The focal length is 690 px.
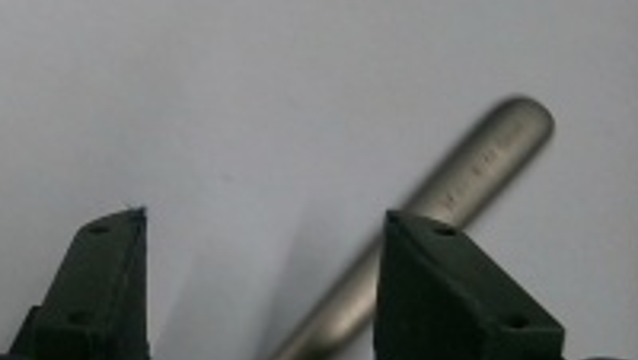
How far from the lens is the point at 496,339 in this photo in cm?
7.2

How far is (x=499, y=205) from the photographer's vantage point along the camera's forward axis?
0.470ft

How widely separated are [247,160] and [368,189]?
0.024 metres

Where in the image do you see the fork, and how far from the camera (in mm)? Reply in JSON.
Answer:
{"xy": [358, 304], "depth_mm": 125}

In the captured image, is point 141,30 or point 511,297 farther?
point 141,30

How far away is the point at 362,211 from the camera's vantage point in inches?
5.33

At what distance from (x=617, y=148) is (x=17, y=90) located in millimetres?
125

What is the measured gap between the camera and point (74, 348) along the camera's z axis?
6.6cm

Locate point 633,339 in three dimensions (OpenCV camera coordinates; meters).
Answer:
(0.057, 0.029, 0.135)

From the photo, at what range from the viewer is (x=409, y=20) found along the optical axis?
16.5 cm

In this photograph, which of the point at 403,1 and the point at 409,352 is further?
the point at 403,1

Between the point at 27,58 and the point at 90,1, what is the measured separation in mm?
21

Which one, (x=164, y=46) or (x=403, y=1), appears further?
(x=403, y=1)

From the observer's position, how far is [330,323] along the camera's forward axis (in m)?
0.122

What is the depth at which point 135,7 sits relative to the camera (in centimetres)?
15.0

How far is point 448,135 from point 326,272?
0.042 meters

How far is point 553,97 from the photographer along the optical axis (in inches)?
6.37

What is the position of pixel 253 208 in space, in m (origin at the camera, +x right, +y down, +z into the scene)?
(-0.013, 0.005, 0.130)
